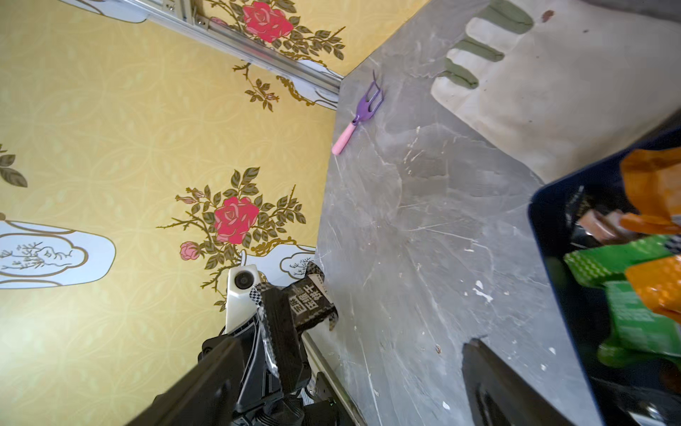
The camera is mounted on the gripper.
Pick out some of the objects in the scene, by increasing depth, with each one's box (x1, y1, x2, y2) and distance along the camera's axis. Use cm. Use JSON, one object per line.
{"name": "green snack packet", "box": [564, 235, 671, 287], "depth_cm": 18.0}
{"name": "dark blue plastic bin", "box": [528, 128, 681, 426], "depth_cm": 18.5}
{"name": "beige cloth", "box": [431, 0, 681, 182], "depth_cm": 22.7}
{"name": "purple hand fork", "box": [332, 73, 384, 155], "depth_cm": 55.0}

